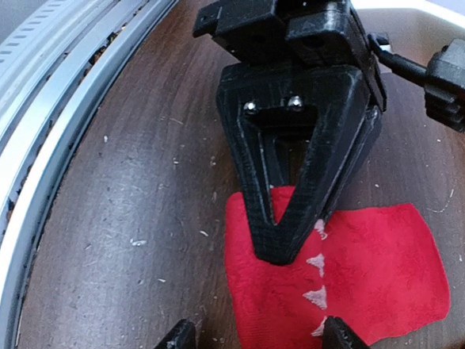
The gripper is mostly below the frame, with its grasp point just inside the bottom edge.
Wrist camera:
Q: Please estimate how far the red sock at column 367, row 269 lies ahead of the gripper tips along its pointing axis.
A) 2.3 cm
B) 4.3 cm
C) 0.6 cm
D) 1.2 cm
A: B)
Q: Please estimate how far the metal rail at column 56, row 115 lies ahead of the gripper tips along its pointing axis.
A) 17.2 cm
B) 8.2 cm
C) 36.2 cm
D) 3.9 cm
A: B)
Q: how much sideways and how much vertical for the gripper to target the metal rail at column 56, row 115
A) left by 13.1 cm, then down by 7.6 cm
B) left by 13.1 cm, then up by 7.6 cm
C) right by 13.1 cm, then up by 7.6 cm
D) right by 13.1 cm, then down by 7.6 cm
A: B)
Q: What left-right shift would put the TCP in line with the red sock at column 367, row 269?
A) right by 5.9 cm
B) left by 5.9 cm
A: A)
